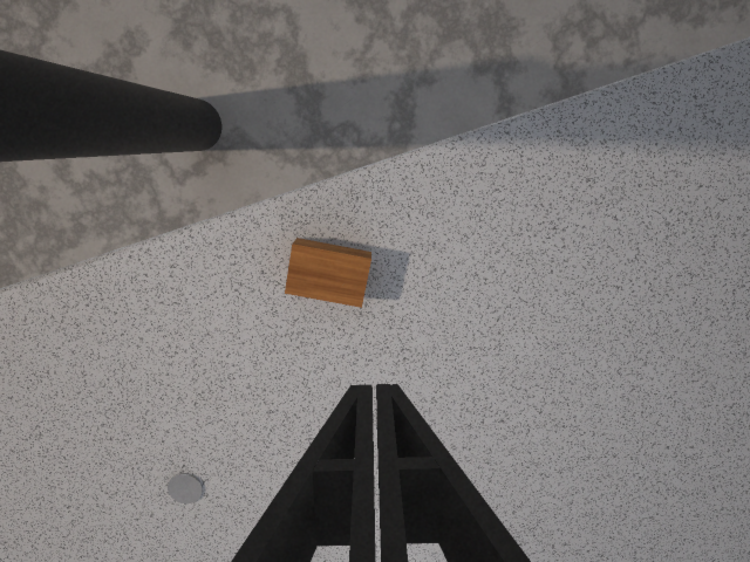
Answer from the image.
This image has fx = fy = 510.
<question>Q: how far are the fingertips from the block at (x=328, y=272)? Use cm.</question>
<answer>around 22.0 cm</answer>
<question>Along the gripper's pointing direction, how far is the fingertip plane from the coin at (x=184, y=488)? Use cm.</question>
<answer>around 23.7 cm</answer>
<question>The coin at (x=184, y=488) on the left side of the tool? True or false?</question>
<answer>true</answer>
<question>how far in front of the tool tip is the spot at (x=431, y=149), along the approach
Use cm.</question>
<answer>around 23.6 cm</answer>
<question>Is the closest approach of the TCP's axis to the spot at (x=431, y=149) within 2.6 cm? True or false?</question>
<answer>false</answer>
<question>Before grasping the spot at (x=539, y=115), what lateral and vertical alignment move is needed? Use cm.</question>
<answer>10.4 cm right, 6.8 cm up</answer>
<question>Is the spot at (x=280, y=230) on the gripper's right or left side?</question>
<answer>left</answer>
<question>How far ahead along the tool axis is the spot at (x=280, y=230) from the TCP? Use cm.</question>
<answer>around 23.7 cm</answer>
